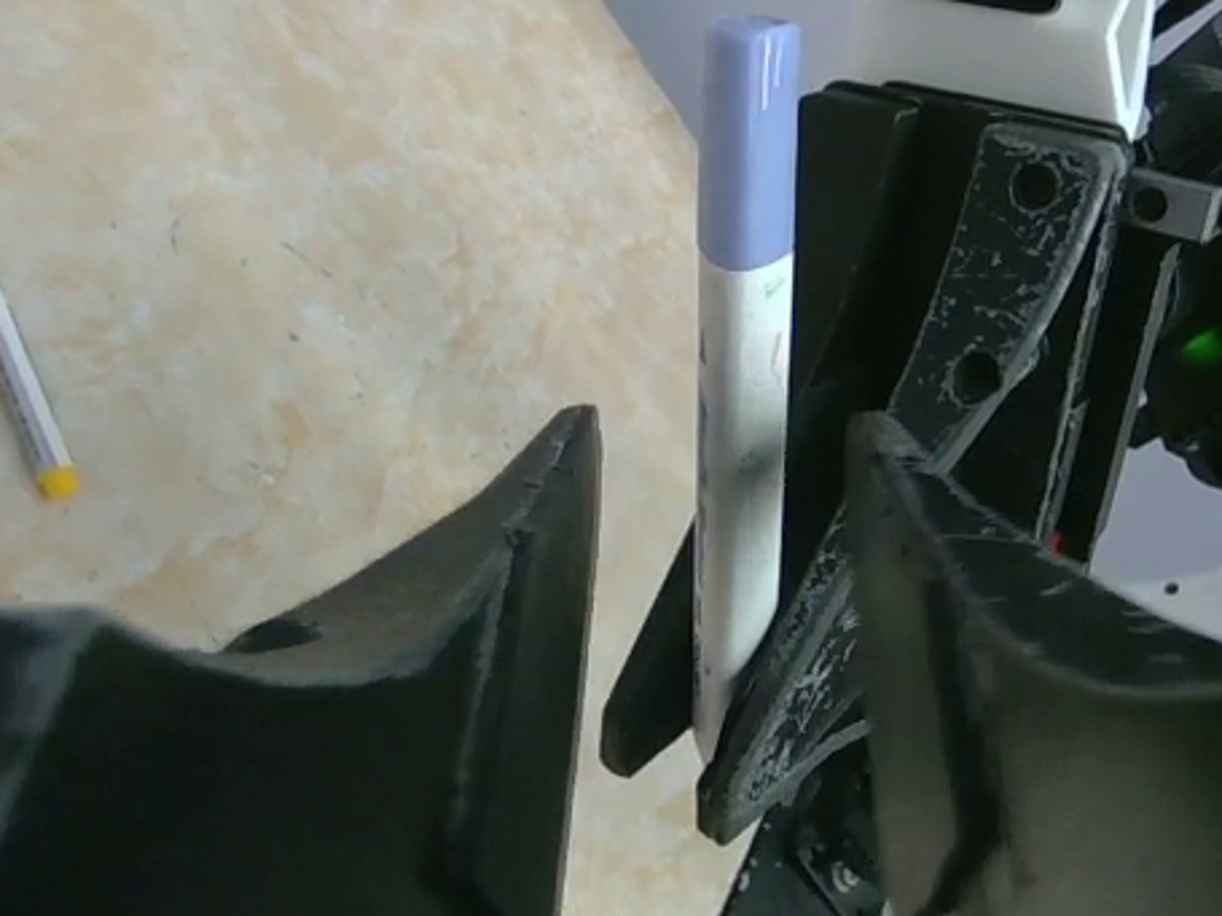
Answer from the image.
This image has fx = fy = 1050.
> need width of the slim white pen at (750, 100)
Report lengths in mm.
Close to 12 millimetres.
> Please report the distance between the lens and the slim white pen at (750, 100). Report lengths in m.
Somewhere near 0.12 metres.
